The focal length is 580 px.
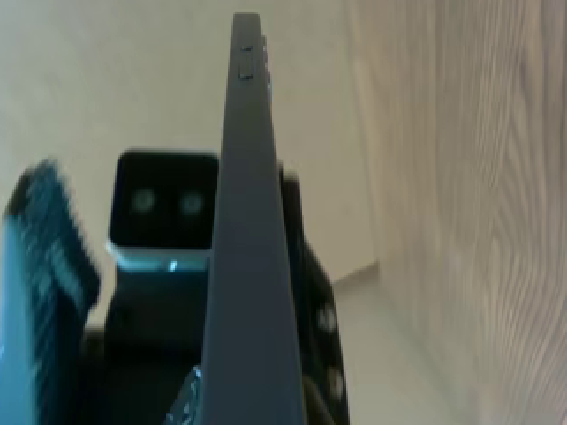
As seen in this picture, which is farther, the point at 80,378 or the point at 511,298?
the point at 511,298

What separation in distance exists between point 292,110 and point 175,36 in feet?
0.540

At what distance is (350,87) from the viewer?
0.643 meters

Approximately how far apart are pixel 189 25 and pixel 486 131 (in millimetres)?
278

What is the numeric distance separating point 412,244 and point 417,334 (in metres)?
0.250

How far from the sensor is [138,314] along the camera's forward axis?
0.182m

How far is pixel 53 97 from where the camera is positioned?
1.695 ft

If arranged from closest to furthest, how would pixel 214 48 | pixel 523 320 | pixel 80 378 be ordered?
1. pixel 80 378
2. pixel 523 320
3. pixel 214 48

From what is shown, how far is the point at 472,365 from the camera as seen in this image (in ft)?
2.305

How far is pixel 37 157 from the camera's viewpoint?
0.553m

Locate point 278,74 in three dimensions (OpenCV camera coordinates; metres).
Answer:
(-0.006, -0.144, 0.594)

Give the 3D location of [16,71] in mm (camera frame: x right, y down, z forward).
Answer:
(-232, -123, 486)

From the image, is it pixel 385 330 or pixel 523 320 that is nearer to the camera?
pixel 523 320

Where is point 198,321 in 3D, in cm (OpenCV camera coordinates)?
(-2.7, 3.5, 18.3)

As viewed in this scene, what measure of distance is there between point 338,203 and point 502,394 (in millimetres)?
301

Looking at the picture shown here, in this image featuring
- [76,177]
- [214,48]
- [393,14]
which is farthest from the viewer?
[76,177]

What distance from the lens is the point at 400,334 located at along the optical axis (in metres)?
0.990

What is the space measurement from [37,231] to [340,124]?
0.583 metres

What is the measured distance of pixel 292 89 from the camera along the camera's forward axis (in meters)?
0.614

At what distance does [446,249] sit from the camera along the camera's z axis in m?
0.604

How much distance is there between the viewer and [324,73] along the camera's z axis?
0.616m

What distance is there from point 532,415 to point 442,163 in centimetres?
27.9

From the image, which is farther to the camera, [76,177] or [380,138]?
[380,138]
